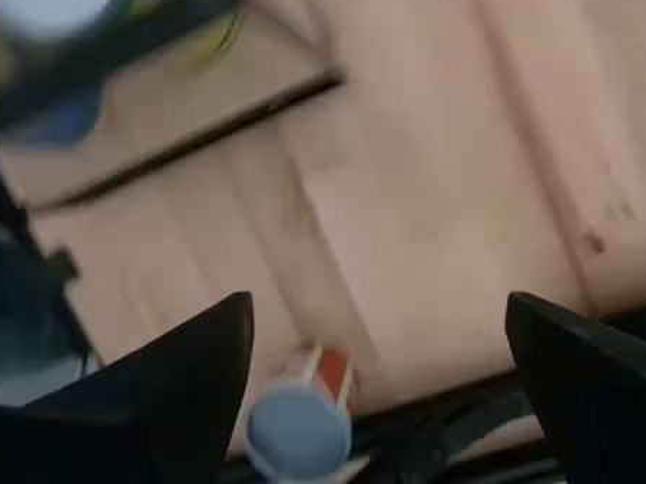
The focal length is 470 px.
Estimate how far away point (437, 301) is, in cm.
30.5
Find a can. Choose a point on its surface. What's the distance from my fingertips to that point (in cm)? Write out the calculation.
Where the fingertips would meet: pixel (389, 309), depth ≈ 10.9 cm
Can: pixel (300, 426), depth ≈ 26.9 cm
Ahead = object depth - fingertip depth = 26.9 - 10.9 = 16.0 cm
Right of the fingertips ≈ -3.6 cm
Down from the fingertips ≈ 9.4 cm
Straight-line distance = √(ahead² + right² + down²) = √(16.0² + (-3.6)² + 9.4²) = 18.9 cm
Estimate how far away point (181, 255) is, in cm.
31.6
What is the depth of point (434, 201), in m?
0.29
